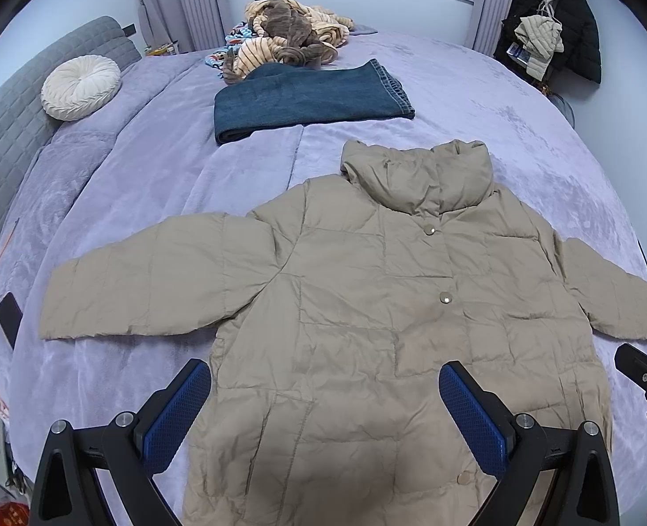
the spot at (309, 426) camera range: 224 mm
lilac plush bedspread (x, y): (475, 114)
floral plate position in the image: not in this picture
